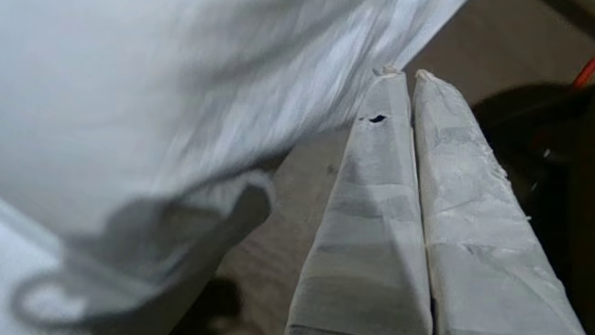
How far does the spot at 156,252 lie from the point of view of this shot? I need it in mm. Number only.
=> 264
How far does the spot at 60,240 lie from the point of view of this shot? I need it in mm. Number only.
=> 261
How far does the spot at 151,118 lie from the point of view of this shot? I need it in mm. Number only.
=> 218
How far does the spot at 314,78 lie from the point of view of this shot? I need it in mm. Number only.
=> 269
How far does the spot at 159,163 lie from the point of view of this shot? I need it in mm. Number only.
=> 227
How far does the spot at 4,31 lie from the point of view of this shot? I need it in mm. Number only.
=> 202
